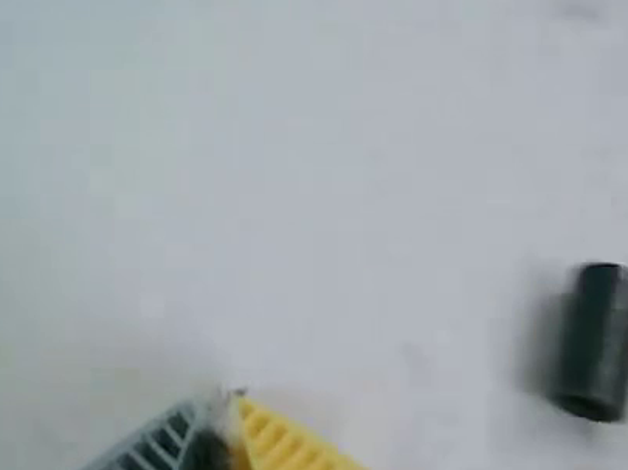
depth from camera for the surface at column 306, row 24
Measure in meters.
0.238m.
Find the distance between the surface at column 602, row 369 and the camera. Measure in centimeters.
16.4cm.
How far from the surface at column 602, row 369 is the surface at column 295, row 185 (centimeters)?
9.4cm.
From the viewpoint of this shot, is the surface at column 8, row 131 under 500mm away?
Yep.
